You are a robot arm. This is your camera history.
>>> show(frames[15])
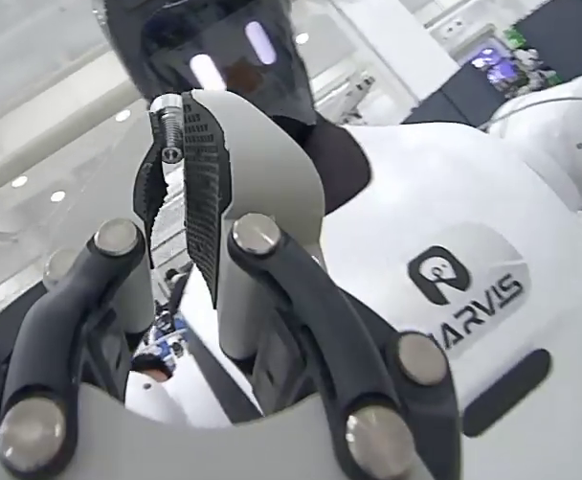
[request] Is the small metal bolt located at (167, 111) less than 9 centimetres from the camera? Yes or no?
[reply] No.
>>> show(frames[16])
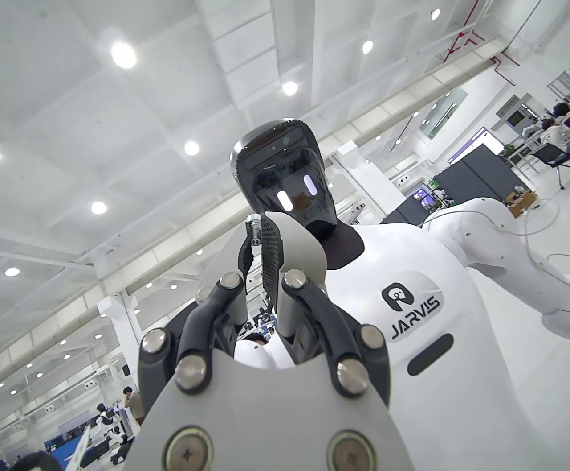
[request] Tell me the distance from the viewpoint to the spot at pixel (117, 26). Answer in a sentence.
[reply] The distance between the lens and the spot at pixel (117, 26) is 198.0 centimetres.
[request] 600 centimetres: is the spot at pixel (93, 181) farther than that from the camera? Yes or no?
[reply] No.
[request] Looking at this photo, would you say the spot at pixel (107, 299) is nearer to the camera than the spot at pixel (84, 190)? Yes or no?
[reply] No.
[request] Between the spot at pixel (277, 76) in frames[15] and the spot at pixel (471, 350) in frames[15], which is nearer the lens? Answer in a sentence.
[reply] When the spot at pixel (471, 350) in frames[15] and the spot at pixel (277, 76) in frames[15] are compared by distance to the camera, the closer is the spot at pixel (471, 350) in frames[15].
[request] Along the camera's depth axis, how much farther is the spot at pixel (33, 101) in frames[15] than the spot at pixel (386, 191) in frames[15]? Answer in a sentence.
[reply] Subtracting the depth of the spot at pixel (386, 191) in frames[15] from that of the spot at pixel (33, 101) in frames[15] gives 370.5 centimetres.
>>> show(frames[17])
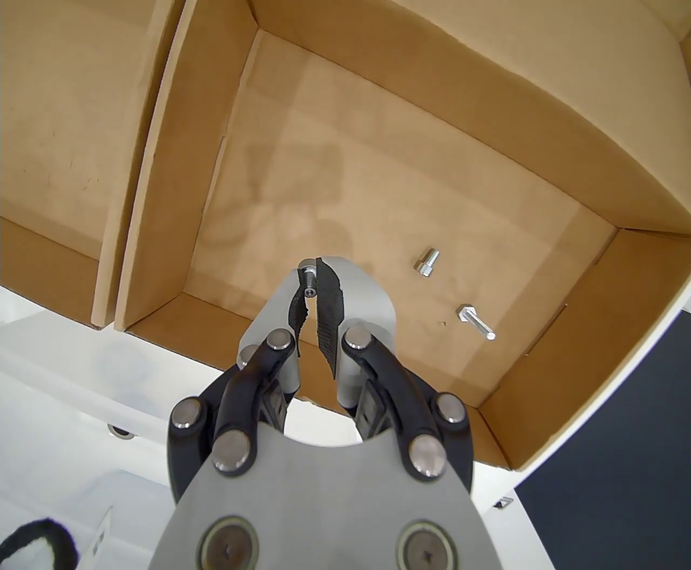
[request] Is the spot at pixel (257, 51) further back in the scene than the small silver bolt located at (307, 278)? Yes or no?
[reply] Yes.
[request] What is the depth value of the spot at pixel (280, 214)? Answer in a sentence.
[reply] Looking through the camera, the spot at pixel (280, 214) is about 19.7 centimetres away.
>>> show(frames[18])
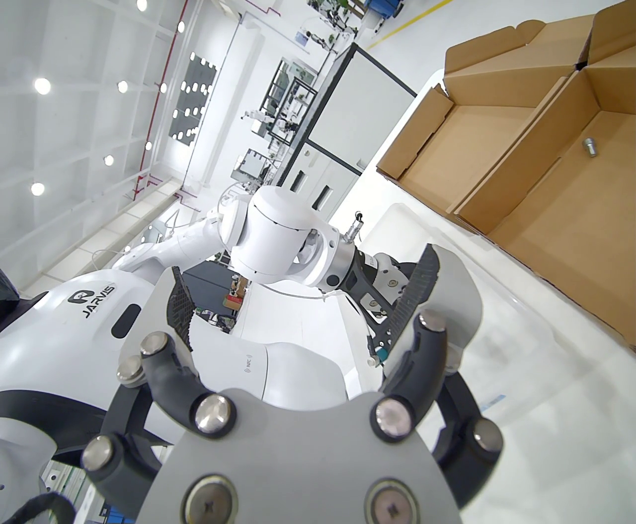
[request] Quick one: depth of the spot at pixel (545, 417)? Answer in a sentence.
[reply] The camera sees the spot at pixel (545, 417) at a depth of 19.5 centimetres.
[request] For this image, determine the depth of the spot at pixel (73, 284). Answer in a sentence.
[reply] The distance from the camera to the spot at pixel (73, 284) is 39.2 centimetres.
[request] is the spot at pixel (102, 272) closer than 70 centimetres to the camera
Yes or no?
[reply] Yes.
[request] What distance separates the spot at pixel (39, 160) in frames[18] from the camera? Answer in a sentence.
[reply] Relative to the camera, the spot at pixel (39, 160) in frames[18] sits at a depth of 366.1 centimetres.
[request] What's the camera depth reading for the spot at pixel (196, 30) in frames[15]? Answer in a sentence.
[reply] Looking through the camera, the spot at pixel (196, 30) in frames[15] is about 32.2 centimetres away.
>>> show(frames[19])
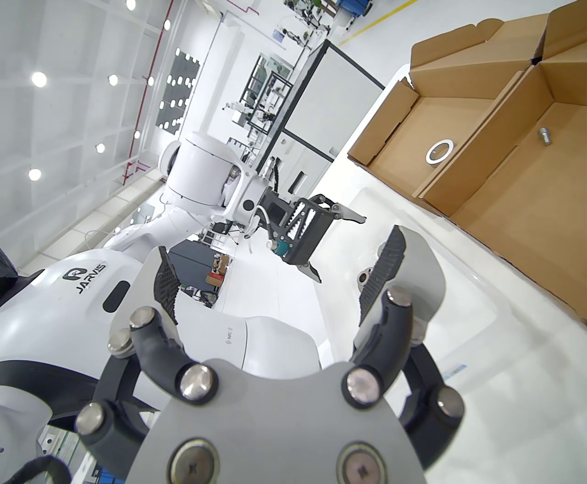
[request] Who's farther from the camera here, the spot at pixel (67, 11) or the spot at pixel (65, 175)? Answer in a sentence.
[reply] Comparing how far the spot at pixel (67, 11) and the spot at pixel (65, 175) are from the camera, the farther is the spot at pixel (65, 175).
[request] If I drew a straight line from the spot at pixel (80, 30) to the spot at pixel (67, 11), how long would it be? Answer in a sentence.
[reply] The segment joining the spot at pixel (80, 30) and the spot at pixel (67, 11) has a length of 36.1 centimetres.
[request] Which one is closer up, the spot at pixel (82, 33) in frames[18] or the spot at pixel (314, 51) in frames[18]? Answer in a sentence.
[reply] Between the spot at pixel (82, 33) in frames[18] and the spot at pixel (314, 51) in frames[18], the one more in the foreground is the spot at pixel (82, 33) in frames[18].
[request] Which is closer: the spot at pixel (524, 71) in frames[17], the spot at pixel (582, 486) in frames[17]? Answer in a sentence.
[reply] Of the spot at pixel (524, 71) in frames[17] and the spot at pixel (582, 486) in frames[17], the lower depth value goes to the spot at pixel (524, 71) in frames[17].
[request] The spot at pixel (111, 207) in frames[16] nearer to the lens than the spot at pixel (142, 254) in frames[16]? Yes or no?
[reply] Yes.
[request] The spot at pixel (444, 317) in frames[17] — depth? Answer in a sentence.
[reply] The distance from the camera to the spot at pixel (444, 317) in frames[17] is 21.9 centimetres.
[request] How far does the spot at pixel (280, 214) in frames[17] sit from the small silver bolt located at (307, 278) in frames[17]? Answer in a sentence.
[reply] The direct distance between the small silver bolt located at (307, 278) in frames[17] and the spot at pixel (280, 214) in frames[17] works out to 8.9 centimetres.
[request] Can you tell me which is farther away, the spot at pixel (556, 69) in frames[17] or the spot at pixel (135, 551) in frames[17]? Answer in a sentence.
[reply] When the spot at pixel (556, 69) in frames[17] and the spot at pixel (135, 551) in frames[17] are compared by camera distance, the farther is the spot at pixel (135, 551) in frames[17].
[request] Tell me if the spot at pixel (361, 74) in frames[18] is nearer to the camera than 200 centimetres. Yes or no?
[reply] Yes.
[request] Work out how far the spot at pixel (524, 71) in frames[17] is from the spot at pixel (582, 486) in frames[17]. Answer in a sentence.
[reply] The spot at pixel (524, 71) in frames[17] and the spot at pixel (582, 486) in frames[17] sit about 68.4 centimetres from each other.
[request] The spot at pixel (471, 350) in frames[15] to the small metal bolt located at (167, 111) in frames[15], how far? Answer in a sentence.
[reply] Measured in 3D, the distance from the spot at pixel (471, 350) in frames[15] to the small metal bolt located at (167, 111) in frames[15] is 23.5 centimetres.
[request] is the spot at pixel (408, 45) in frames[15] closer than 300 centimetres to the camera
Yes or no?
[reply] No.
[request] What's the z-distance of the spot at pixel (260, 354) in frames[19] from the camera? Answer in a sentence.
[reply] The estimated depth of the spot at pixel (260, 354) in frames[19] from the camera is 44.6 centimetres.
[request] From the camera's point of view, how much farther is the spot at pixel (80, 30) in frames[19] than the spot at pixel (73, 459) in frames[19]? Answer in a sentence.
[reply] How much farther the spot at pixel (80, 30) in frames[19] is than the spot at pixel (73, 459) in frames[19] from the camera: 74.9 centimetres.
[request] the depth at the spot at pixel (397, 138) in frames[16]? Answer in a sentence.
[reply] The spot at pixel (397, 138) in frames[16] is at a depth of 596.3 centimetres.
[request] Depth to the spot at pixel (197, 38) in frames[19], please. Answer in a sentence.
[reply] The spot at pixel (197, 38) in frames[19] is at a depth of 511.2 centimetres.
